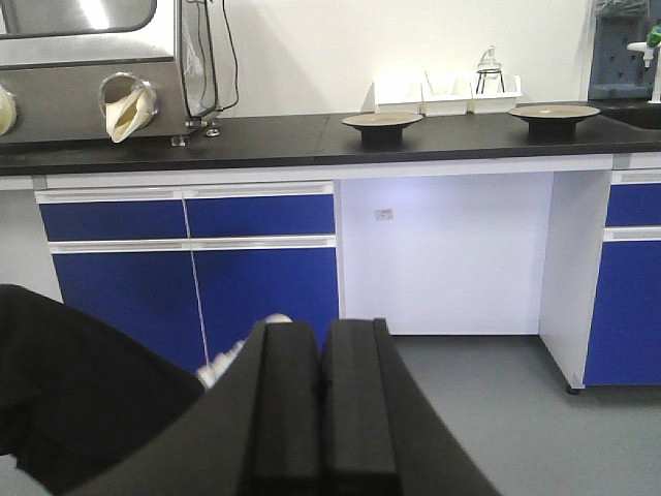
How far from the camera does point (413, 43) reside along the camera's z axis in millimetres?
1819

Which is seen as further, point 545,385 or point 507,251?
point 507,251

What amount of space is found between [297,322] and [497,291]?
5.673 ft

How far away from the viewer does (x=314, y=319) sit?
4.602 ft

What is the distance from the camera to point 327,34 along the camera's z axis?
1.833 meters

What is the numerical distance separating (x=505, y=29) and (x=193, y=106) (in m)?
1.096

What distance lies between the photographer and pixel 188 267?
1.377 m

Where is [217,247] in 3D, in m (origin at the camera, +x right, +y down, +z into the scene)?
(-0.266, 0.053, 1.352)

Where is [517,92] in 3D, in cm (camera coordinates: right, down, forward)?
(63.6, -43.0, 164.0)

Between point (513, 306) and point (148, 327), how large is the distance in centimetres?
117.1

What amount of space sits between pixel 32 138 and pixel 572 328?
63.84 inches

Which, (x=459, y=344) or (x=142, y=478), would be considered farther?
(x=459, y=344)

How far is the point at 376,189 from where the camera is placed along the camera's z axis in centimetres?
163.7

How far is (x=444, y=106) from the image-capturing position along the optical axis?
5.508 ft

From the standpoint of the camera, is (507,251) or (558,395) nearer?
(558,395)

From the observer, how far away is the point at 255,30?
72.72 inches

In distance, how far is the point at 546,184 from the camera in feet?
5.206

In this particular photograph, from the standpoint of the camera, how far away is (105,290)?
4.674ft

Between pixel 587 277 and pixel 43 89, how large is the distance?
5.014ft

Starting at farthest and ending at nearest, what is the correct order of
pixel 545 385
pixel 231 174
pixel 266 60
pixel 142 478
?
1. pixel 266 60
2. pixel 545 385
3. pixel 231 174
4. pixel 142 478

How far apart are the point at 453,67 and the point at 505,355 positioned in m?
1.010

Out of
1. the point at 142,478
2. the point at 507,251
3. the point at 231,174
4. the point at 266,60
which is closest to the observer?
the point at 142,478

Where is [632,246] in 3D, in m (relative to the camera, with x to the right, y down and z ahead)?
(0.771, 0.046, 1.268)
